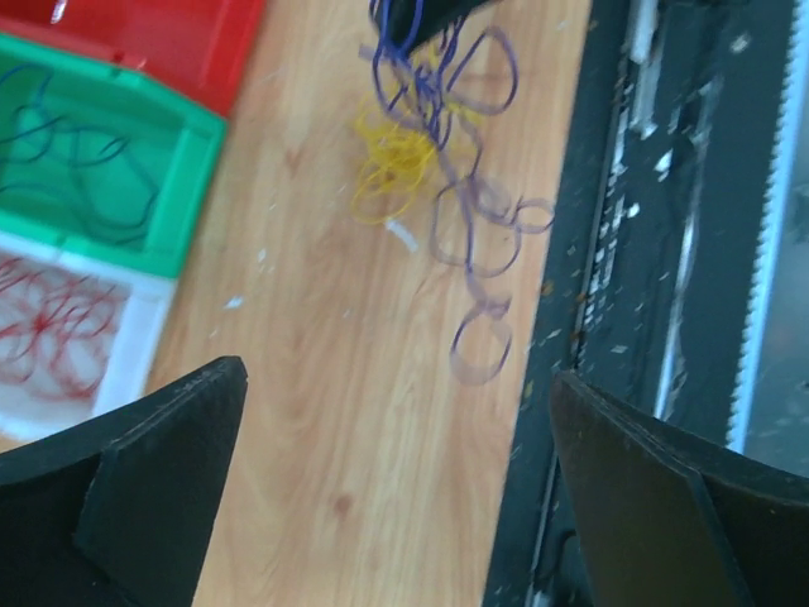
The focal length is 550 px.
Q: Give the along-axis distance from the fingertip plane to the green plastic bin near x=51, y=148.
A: Moving straight along its axis, the tool tip reaches the level of the green plastic bin near x=51, y=148 after 0.279 meters.
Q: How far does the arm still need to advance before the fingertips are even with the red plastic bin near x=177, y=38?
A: The axial distance from the jaws to the red plastic bin near x=177, y=38 is 0.350 meters.
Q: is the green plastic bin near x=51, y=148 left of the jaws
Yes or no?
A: yes
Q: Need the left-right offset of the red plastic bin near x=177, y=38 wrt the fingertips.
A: The left-right offset of the red plastic bin near x=177, y=38 with respect to the end effector is 0.178 meters to the left.
